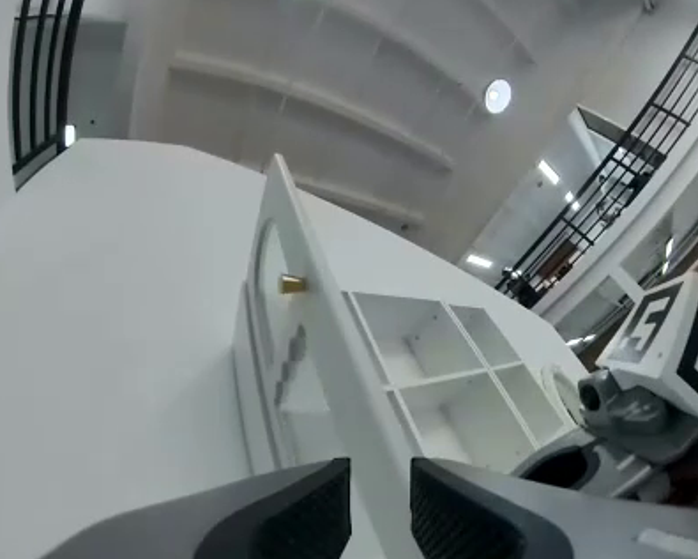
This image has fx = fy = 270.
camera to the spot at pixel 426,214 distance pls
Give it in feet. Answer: 18.1
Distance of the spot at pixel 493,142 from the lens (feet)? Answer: 14.5
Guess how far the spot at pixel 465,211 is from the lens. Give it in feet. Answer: 17.0
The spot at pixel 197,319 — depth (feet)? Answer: 2.4
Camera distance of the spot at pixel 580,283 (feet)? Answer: 10.1
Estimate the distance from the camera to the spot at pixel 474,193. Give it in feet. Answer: 16.4
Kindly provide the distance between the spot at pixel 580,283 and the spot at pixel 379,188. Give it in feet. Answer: 12.1
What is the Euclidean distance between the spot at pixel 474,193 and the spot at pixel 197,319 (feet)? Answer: 18.0
